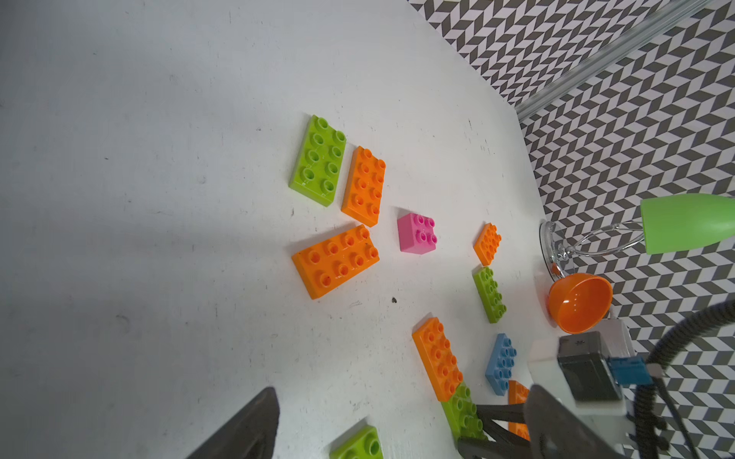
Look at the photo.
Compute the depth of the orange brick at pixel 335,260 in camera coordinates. roughly 7.4 inches
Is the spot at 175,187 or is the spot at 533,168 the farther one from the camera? the spot at 533,168
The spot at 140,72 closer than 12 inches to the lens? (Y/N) Y
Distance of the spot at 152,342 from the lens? roughly 4.7 inches
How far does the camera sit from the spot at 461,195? roughly 14.4 inches
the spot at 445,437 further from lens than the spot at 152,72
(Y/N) Y
